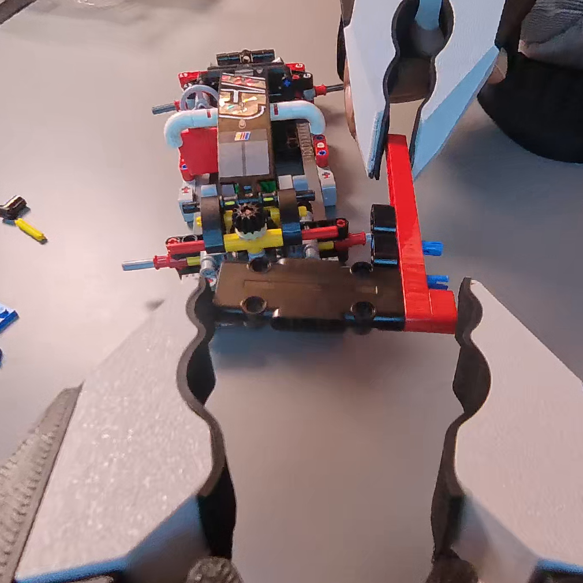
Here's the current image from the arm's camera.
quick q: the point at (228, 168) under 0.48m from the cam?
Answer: Yes.
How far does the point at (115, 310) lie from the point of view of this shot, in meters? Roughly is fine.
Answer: 0.24m.
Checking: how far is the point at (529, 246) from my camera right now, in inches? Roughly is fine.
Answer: 10in.
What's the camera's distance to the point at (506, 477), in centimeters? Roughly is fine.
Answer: 7cm.
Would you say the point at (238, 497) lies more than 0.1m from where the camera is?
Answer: Yes.
